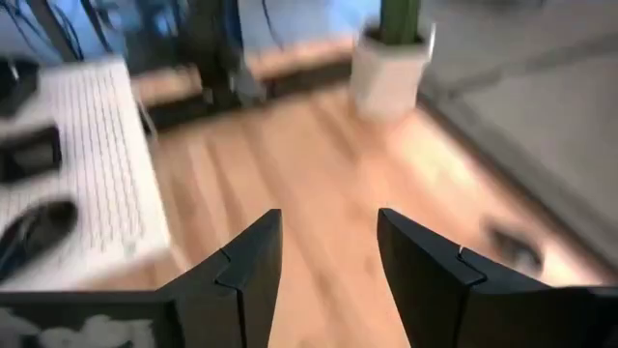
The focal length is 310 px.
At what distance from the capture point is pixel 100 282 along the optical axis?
1.282 ft

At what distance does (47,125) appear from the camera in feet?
1.140

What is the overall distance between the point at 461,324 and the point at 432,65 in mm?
2506

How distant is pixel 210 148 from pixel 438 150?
39.9cm

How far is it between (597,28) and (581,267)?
3.387 metres

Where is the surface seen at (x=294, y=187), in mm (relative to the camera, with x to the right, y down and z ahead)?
(-20, 24, 495)

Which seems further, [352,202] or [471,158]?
[471,158]

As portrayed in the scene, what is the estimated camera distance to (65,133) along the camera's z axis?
13.39 inches

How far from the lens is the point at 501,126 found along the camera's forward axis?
73.91 inches

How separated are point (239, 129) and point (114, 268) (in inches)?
14.25

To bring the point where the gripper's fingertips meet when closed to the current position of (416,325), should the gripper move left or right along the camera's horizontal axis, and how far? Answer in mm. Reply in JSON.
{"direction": "right", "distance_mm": 17}

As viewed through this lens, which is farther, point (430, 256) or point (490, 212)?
point (490, 212)

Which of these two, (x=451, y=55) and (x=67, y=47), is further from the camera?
(x=451, y=55)

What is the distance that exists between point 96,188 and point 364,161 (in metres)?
0.381

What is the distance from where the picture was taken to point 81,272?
0.245 meters

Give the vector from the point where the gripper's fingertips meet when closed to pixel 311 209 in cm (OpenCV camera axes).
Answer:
(-0.4, 3.7, 36.0)

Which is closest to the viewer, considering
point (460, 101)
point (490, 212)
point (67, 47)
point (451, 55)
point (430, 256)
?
point (430, 256)

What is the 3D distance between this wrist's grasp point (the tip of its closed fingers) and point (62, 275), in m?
0.249

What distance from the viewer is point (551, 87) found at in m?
2.143

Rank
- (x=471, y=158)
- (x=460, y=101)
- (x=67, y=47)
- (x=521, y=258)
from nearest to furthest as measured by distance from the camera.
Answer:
(x=521, y=258)
(x=471, y=158)
(x=67, y=47)
(x=460, y=101)

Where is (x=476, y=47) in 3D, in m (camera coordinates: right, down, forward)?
(1.333, -0.973, 2.447)

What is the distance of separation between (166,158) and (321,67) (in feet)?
1.206

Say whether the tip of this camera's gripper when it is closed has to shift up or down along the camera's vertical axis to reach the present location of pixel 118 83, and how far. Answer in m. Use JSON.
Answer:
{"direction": "up", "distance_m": 0.132}

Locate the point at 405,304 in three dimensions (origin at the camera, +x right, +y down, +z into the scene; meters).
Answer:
(0.027, 0.036, 0.085)

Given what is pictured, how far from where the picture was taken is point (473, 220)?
46.3cm

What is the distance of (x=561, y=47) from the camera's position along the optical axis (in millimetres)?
2474

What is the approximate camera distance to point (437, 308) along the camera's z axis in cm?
6.9
